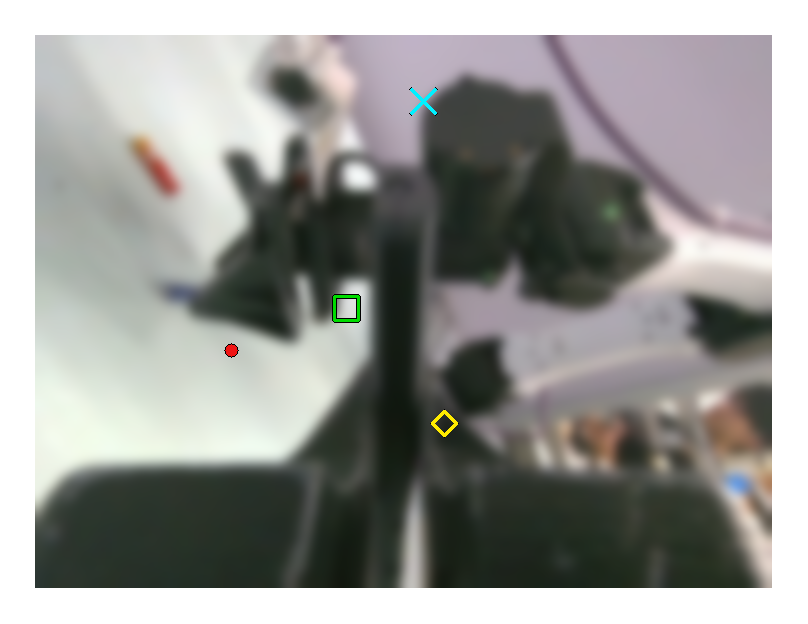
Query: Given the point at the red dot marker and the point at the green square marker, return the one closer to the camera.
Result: the point at the red dot marker
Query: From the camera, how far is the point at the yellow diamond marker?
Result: 10 centimeters
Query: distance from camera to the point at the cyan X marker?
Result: 74 centimeters
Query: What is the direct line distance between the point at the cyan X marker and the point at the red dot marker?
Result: 57 centimeters
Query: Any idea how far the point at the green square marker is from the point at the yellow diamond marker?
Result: 44 centimeters
